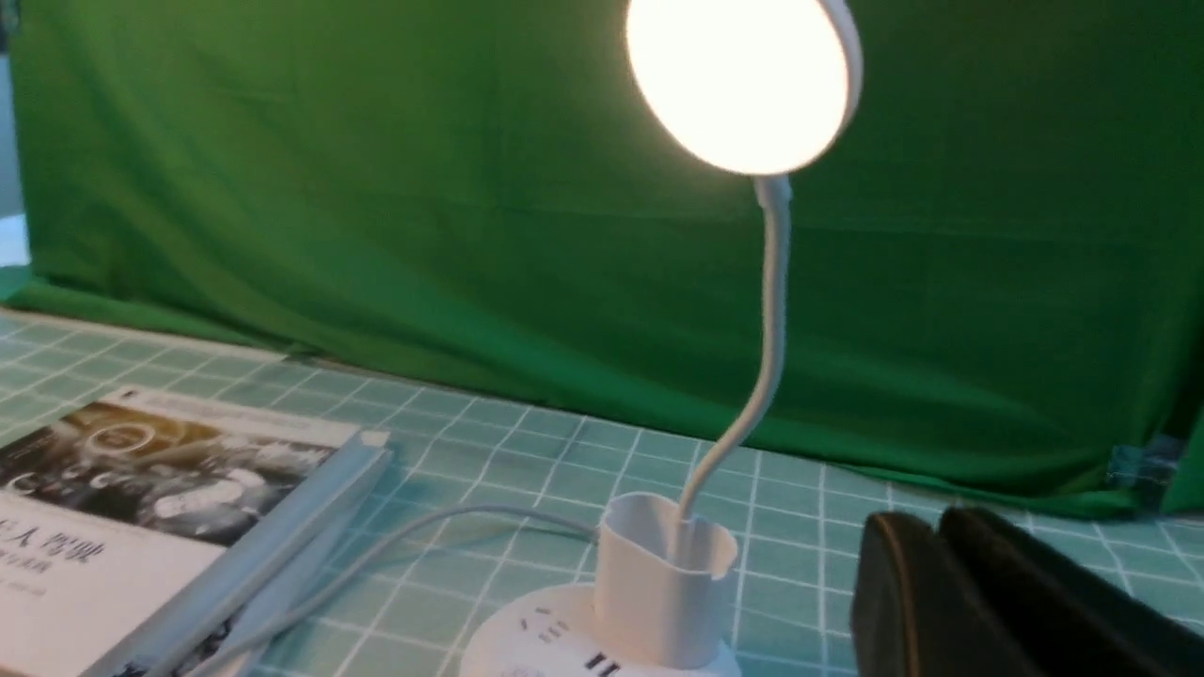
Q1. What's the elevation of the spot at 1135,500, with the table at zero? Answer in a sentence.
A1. Its height is 0.022 metres.

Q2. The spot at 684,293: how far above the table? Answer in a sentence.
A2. It's 0.111 metres up.

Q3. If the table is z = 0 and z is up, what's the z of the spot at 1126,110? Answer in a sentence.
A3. It's 0.275 metres up.

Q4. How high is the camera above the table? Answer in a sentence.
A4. The camera is at 0.326 metres.

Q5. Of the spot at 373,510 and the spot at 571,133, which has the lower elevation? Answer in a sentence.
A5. It's the spot at 373,510.

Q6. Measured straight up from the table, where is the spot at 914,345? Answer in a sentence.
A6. Its height is 0.101 metres.

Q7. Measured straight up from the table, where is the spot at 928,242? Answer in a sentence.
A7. Its height is 0.177 metres.

